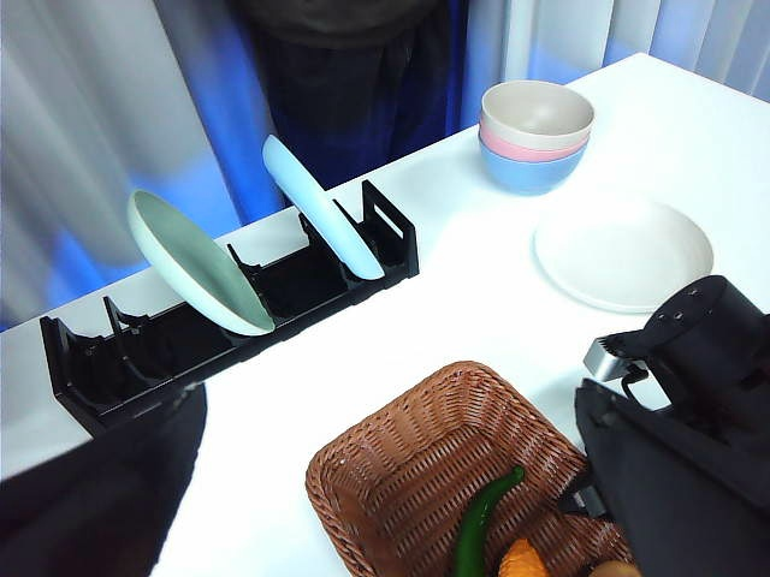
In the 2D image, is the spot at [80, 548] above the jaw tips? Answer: no
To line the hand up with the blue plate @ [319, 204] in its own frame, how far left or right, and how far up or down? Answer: left: 73mm, down: 38mm
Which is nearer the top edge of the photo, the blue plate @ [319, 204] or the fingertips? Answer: the blue plate @ [319, 204]
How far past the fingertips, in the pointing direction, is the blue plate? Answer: 417mm
